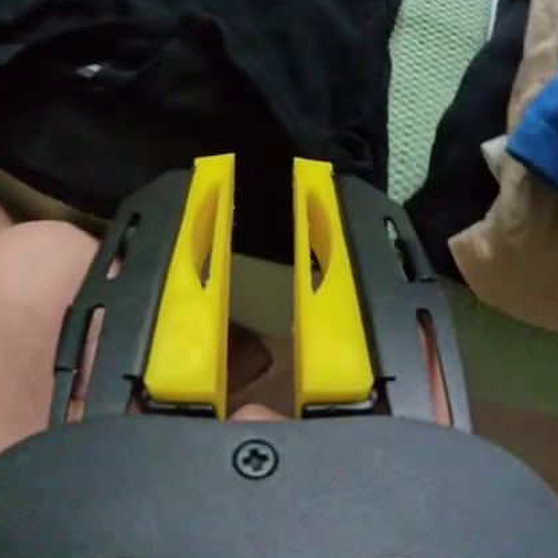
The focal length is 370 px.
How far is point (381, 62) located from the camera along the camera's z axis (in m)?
0.224

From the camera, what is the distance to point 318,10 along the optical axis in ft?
0.762

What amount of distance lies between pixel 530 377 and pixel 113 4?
482mm

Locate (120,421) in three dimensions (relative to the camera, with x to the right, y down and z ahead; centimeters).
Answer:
(-2.4, 2.4, 5.5)

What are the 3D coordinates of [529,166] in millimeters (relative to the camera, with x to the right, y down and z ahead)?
(103, -39, 128)

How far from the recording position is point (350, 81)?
226 millimetres

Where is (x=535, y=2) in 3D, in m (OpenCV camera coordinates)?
(0.137, -0.130, 0.127)

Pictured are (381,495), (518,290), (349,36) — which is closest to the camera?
(381,495)

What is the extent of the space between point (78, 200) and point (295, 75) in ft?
0.648

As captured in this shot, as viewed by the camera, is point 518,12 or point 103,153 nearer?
point 518,12

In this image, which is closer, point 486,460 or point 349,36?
point 486,460

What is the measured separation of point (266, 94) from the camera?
0.238 m

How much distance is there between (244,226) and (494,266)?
0.156 m

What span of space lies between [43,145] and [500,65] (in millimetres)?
349

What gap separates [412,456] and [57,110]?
0.332 metres

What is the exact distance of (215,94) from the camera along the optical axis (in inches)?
9.69

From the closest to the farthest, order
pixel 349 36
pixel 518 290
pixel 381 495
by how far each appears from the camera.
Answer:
pixel 381 495, pixel 518 290, pixel 349 36

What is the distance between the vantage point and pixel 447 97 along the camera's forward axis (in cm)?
23.6

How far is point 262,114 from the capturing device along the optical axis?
24.1cm

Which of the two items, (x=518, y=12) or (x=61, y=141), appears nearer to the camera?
(x=518, y=12)

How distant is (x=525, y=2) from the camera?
17.5cm

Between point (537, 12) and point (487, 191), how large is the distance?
0.331 ft

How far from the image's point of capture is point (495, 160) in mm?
172
